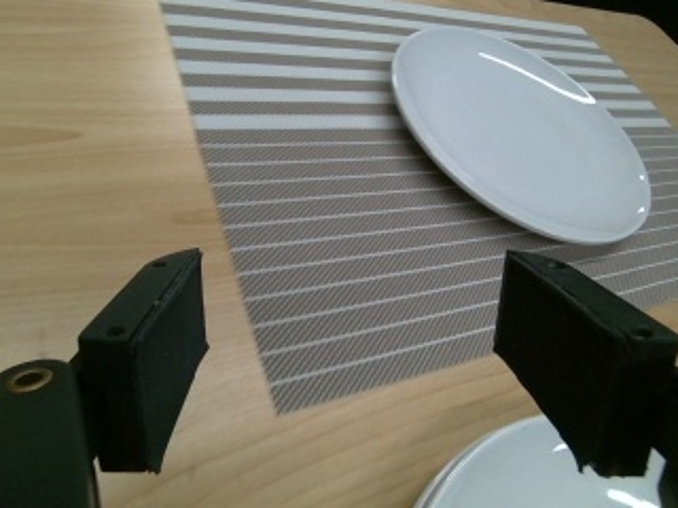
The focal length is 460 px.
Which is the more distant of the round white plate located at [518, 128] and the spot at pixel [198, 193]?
round white plate located at [518, 128]
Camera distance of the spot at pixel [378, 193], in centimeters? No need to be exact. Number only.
26
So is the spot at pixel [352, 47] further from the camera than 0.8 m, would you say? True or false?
False
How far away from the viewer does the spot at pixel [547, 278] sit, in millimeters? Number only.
88
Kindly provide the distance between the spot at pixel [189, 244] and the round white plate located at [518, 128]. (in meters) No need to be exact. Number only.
0.26
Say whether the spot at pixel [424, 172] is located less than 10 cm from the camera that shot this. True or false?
False
